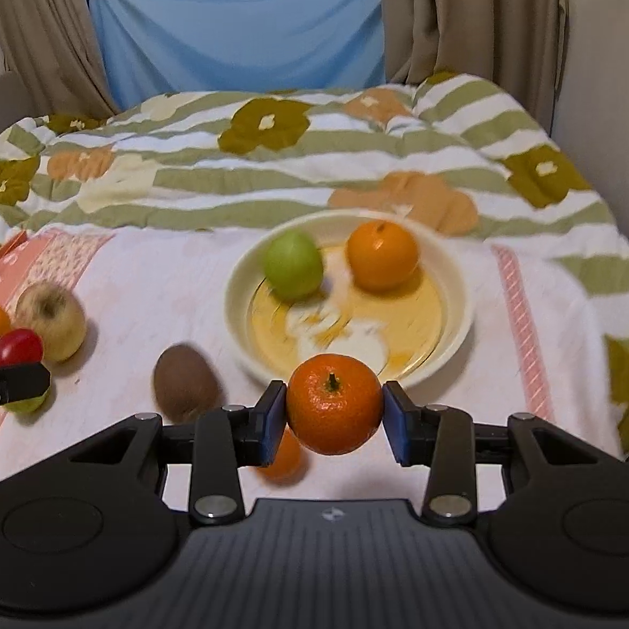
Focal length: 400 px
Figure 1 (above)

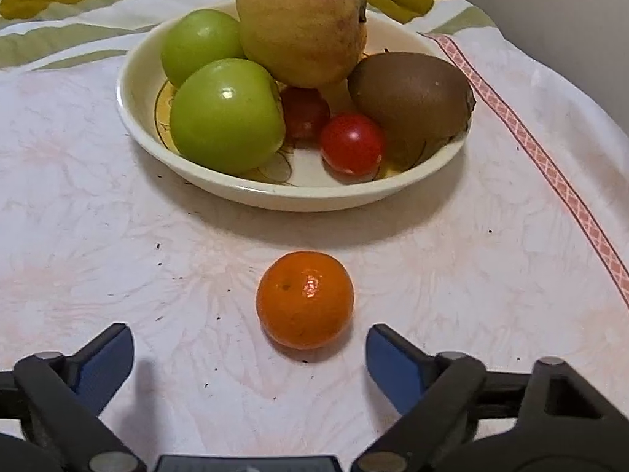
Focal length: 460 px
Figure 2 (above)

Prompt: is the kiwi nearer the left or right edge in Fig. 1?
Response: Left

